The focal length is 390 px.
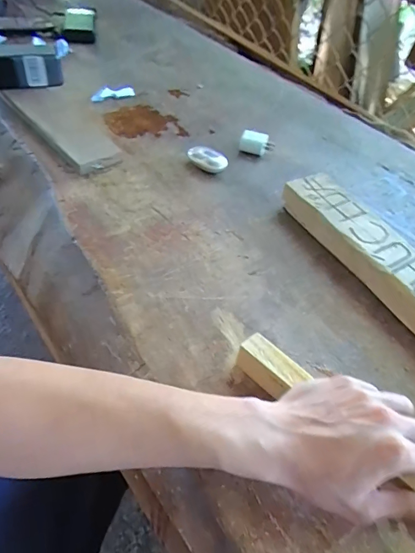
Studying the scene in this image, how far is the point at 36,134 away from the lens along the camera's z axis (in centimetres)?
61.9

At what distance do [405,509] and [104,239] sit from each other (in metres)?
0.404

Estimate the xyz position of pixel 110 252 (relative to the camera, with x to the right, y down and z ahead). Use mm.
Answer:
(-117, -29, 475)

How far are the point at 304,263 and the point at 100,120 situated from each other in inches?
16.92

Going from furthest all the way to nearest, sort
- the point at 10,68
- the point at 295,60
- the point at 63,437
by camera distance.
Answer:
the point at 295,60 > the point at 10,68 > the point at 63,437

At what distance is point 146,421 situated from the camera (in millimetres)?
274

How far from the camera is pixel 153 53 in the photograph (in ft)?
2.967

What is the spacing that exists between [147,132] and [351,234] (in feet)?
1.261

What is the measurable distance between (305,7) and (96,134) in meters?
2.307

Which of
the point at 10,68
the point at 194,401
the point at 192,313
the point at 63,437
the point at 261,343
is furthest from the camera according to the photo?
the point at 10,68

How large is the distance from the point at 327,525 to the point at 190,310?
0.751 feet

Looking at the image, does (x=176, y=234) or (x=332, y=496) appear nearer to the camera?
(x=332, y=496)

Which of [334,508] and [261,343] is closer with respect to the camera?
[334,508]

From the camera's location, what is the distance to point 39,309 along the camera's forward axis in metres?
0.499

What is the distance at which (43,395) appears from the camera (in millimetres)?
270

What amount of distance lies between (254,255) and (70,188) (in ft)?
0.889

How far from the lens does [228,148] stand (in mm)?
658

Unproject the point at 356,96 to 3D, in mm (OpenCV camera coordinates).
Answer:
(766, -928, 2013)

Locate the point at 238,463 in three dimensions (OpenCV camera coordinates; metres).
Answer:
(0.022, 0.133, 0.278)

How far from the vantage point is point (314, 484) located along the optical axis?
0.277 metres

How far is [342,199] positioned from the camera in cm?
52.5

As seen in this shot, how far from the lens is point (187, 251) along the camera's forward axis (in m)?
0.487

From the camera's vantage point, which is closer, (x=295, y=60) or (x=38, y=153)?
(x=38, y=153)
